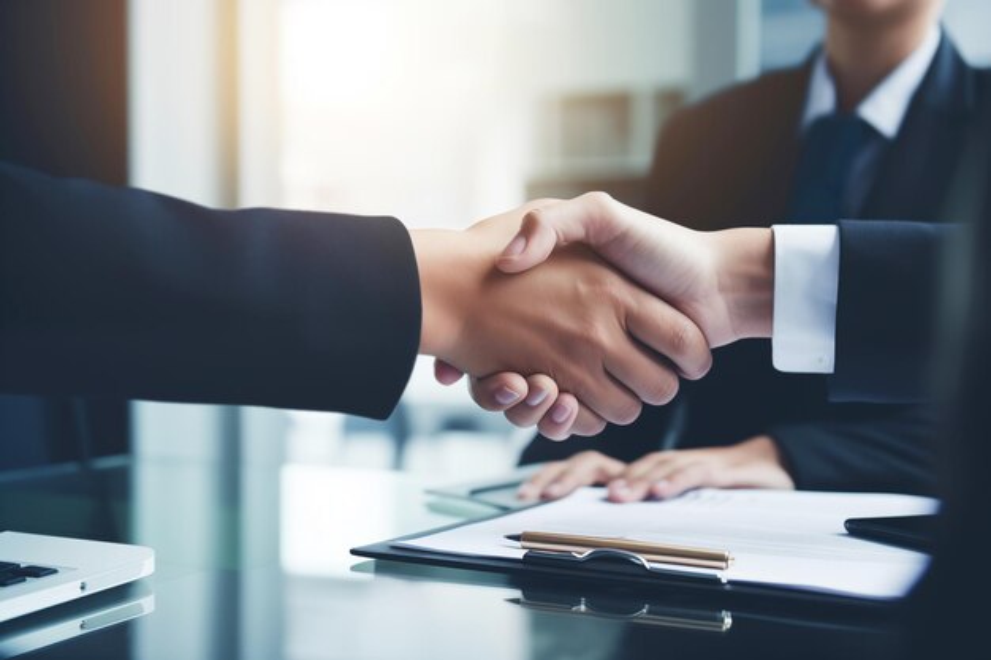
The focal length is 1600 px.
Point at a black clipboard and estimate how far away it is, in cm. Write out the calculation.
Location: (603, 575)
Edges: (352, 551), (893, 603)
Size in the image = √((893 − 352)² + (603 − 551)²) = 543 px
Real size ≈ 27.1 cm
Depth = focal length × real size / size in the image = 1600 × 27.1 / 543 = 79.9 cm
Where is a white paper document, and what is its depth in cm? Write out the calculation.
Location: (730, 526)
Edges: (407, 540), (925, 554)
Size in the image = √((925 − 407)² + (554 − 540)²) = 518 px
Real size ≈ 29.2 cm
Depth = focal length × real size / size in the image = 1600 × 29.2 / 518 = 90.2 cm
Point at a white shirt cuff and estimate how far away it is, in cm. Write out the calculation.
Location: (804, 298)
Edges: (803, 372), (806, 225)
Size in the image = √((806 − 803)² + (372 − 225)²) = 147 px
Real size ≈ 9.8 cm
Depth = focal length × real size / size in the image = 1600 × 9.8 / 147 = 106.7 cm
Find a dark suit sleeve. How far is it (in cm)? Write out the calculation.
Location: (887, 309)
Edges: (873, 401), (899, 222)
Size in the image = √((899 − 873)² + (401 − 222)²) = 181 px
Real size ≈ 11.4 cm
Depth = focal length × real size / size in the image = 1600 × 11.4 / 181 = 100.8 cm
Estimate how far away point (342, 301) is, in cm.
93.9
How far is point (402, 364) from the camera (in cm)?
95.2
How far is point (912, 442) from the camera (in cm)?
138.2
